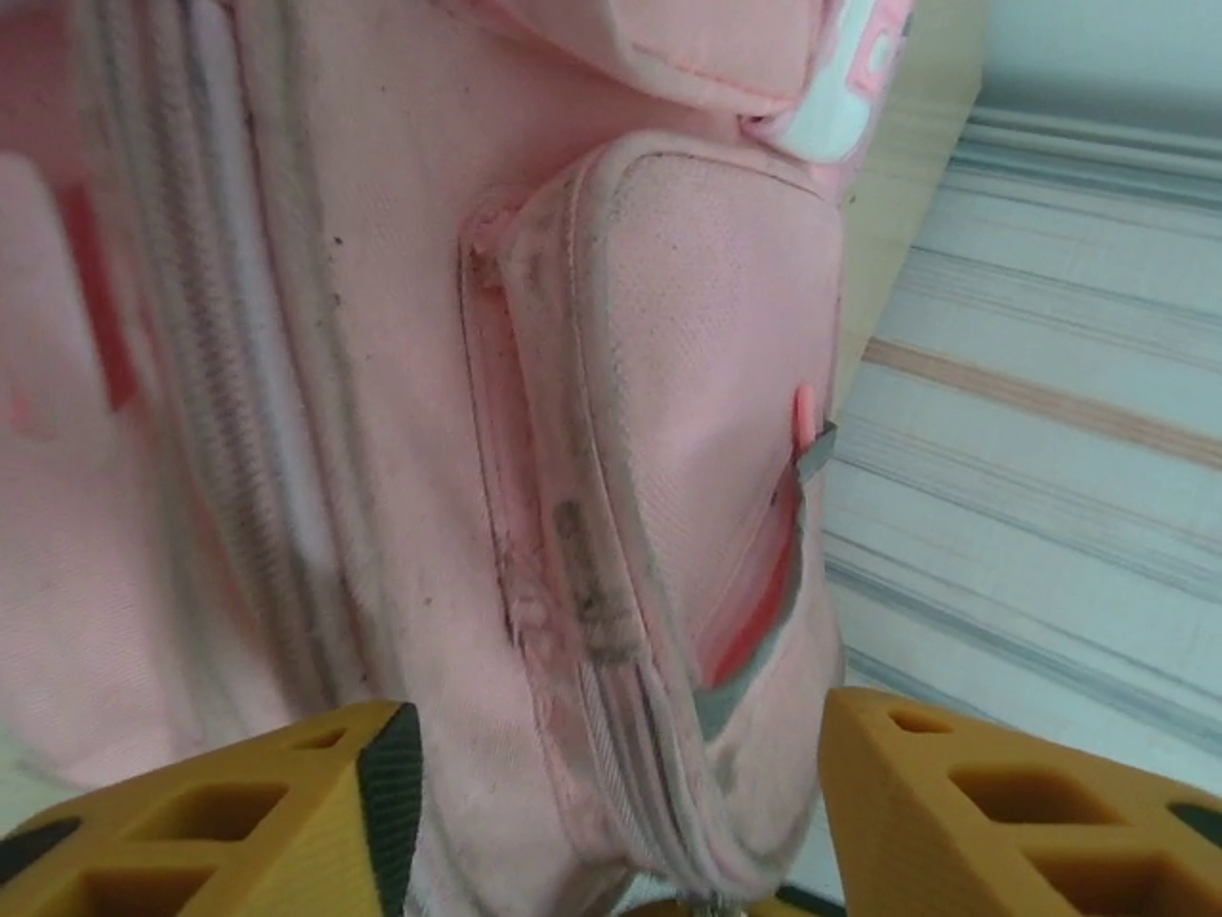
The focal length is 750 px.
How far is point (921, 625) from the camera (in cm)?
69.8
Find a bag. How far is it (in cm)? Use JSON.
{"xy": [468, 276], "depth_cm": 10.6}
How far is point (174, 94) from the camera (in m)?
0.071
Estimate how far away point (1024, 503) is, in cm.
68.6
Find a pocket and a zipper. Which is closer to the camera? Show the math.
Pocket: at (652, 297), depth ≈ 12.1 cm
Zipper: at (163, 56), depth ≈ 7.0 cm
Compare the depths: 7.0 < 12.1
Closer: zipper
